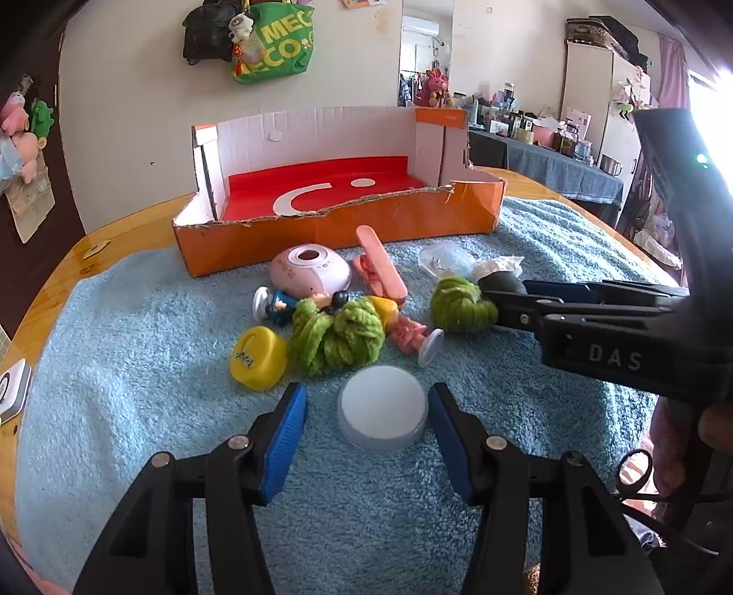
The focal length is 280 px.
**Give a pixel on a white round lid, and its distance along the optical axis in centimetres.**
[383, 410], 10.7 centimeters

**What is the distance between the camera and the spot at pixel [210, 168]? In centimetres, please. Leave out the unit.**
24.1

